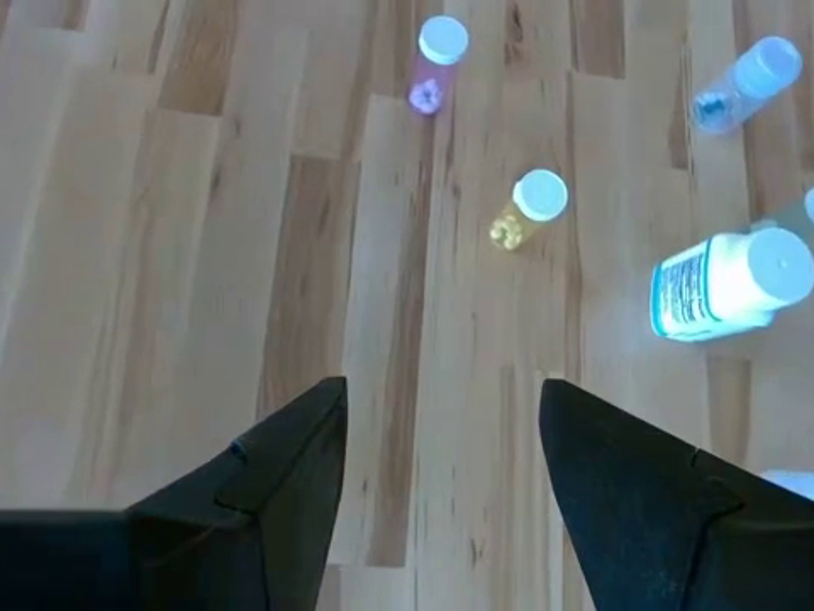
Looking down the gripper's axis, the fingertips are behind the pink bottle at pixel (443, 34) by 0.234m.
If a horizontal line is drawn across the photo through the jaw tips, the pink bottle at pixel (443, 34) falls above it.
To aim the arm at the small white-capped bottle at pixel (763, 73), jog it 0.202m to the right and 0.077m up.
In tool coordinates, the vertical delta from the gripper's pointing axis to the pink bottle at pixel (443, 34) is 0.095m up.
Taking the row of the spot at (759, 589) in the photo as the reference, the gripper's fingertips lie above it.
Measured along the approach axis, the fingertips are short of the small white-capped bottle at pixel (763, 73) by 0.254m.
